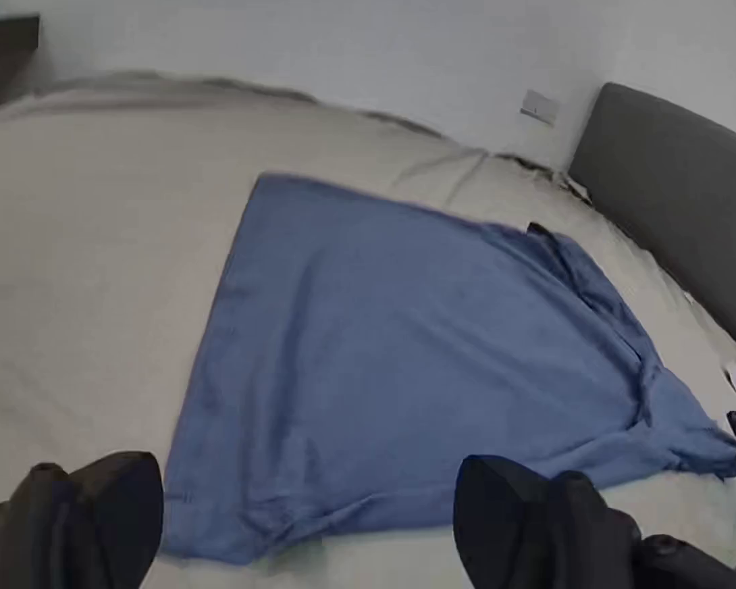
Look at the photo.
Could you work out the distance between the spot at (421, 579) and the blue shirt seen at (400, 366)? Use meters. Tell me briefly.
Approximately 0.183 meters.
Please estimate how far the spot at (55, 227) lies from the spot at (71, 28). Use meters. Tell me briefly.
Best guess: 1.276 meters.
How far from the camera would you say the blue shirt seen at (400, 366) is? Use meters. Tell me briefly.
It's roughly 0.341 meters from the lens.
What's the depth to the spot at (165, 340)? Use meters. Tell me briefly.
The depth is 0.279 meters.
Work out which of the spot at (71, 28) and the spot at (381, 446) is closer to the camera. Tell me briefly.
Should be the spot at (381, 446).
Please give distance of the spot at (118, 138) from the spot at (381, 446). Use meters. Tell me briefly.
0.677 meters or so.
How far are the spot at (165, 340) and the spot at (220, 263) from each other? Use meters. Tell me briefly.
That's roughly 0.121 meters.
